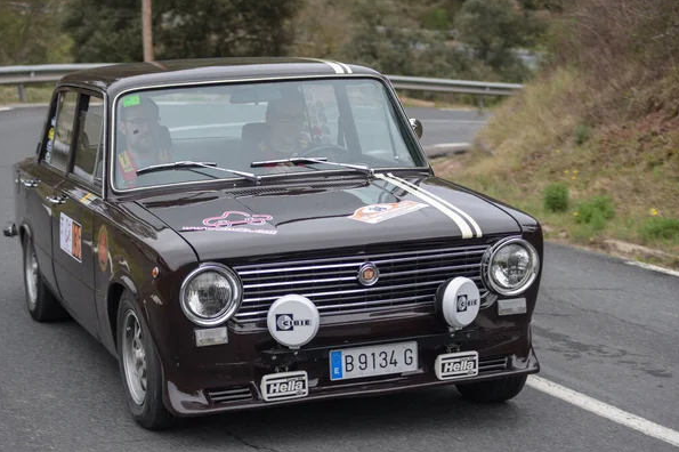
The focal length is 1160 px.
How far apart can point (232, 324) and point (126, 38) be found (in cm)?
3891

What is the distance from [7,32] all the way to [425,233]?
135ft

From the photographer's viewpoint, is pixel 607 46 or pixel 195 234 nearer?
pixel 195 234

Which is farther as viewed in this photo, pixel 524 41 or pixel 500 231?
pixel 524 41

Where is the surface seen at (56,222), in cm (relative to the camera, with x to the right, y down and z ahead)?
(-166, -2, 679)

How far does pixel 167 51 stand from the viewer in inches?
1721

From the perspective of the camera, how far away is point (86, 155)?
661 cm

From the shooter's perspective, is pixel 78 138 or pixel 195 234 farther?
pixel 78 138

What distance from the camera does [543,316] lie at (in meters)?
7.75

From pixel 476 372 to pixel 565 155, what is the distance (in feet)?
28.4

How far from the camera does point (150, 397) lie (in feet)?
17.0

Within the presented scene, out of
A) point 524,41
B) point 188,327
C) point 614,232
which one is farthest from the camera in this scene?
point 524,41

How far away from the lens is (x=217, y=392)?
4.98 m

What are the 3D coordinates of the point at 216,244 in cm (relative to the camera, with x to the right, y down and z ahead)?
(-52, 8, 491)

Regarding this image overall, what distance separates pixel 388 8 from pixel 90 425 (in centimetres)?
4001

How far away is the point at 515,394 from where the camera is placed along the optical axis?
5696 millimetres

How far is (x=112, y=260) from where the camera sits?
5.54 m

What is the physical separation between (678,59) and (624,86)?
744mm

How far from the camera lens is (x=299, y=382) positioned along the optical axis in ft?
16.4

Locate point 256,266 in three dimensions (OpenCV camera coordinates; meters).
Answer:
(-0.35, 0.17, 4.90)

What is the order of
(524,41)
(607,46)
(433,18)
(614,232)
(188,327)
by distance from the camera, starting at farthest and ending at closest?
(433,18) > (524,41) > (607,46) > (614,232) > (188,327)

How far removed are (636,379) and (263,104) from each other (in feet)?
8.28

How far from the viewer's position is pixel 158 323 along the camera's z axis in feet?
16.2
